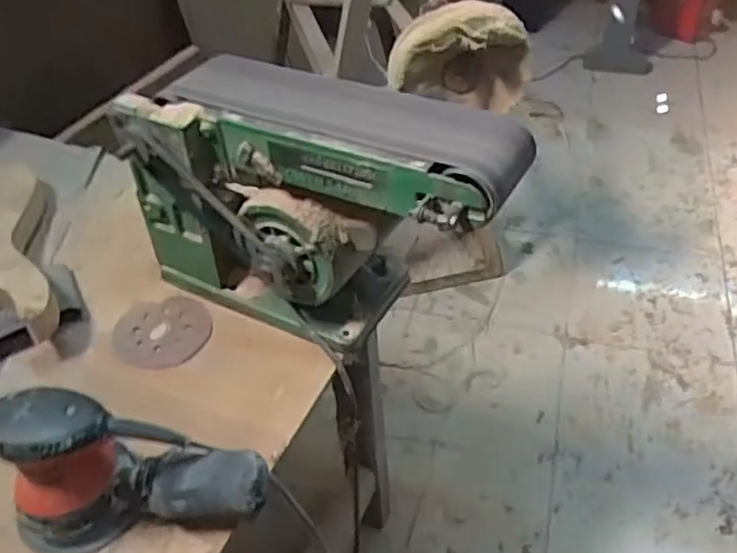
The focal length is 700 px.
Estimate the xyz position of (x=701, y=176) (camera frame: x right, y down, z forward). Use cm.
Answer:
(104.9, -31.7, 220.9)

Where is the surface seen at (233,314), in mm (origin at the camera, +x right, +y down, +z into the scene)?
(-165, 47, 859)

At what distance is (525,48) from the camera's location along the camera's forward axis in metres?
1.224

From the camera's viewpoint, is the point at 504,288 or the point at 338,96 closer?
the point at 338,96

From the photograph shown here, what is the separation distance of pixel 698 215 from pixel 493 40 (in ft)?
3.976

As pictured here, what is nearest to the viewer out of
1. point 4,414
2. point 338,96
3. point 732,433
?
point 4,414

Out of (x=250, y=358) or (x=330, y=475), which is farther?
(x=330, y=475)

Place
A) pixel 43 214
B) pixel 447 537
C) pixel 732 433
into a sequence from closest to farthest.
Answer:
pixel 43 214, pixel 447 537, pixel 732 433

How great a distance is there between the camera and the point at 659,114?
8.168 feet

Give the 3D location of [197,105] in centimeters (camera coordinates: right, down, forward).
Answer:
(-17.3, -17.3, 70.8)

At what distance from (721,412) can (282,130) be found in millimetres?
1307

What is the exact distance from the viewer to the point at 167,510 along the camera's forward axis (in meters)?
0.638

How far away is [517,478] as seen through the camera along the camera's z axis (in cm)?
144.7

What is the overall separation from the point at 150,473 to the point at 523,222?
1551 millimetres

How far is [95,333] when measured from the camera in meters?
0.843

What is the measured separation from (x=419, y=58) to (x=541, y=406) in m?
0.834

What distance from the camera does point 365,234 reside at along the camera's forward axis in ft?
2.431

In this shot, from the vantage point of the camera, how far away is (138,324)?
84.7 centimetres

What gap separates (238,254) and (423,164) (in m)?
0.279

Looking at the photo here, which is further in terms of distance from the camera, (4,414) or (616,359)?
(616,359)

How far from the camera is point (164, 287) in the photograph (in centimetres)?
89.3

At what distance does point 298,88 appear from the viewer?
72.0cm

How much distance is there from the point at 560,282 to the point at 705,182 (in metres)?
0.713
